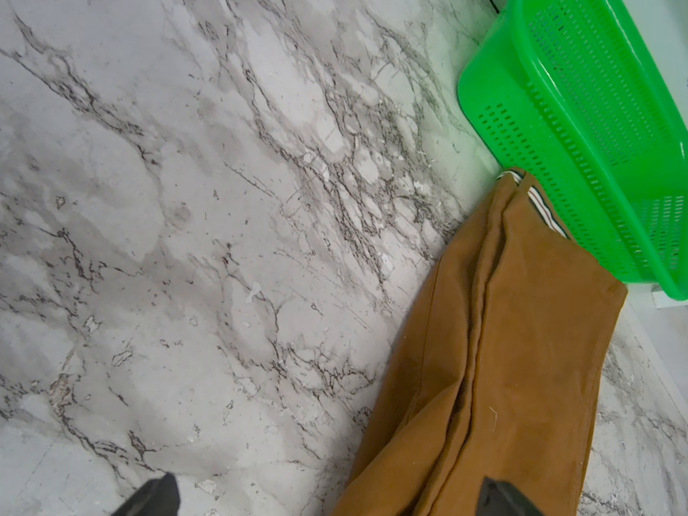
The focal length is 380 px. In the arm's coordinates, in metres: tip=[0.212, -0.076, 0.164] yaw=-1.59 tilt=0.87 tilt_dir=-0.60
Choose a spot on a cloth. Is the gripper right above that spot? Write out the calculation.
Cloth: at (487, 398)
Where the gripper would land: (181, 425)
Error right in the picture ≈ 0.217 m
Error up in the picture ≈ 0.008 m
Picture right, in the arm's axes = (cos(yaw), sin(yaw)) = (cos(-1.59), sin(-1.59)) = (-0.019, -1.000)
Picture up, in the arm's axes = (-sin(yaw), cos(yaw)) = (1.000, -0.019)
Move = error right × picture right + error up × picture up = 0.217 × (-0.019, -1.000) + 0.008 × (1.000, -0.019) = (0.004, -0.217) m
New position = tip + move = (0.212, -0.076) + (0.004, -0.217) = (0.216, -0.293) m
Distance to move = √(0.004² + (-0.217)²) = 0.217 m
Lined up (within 0.02 m)? 0.217 ≥ 0.02, so no
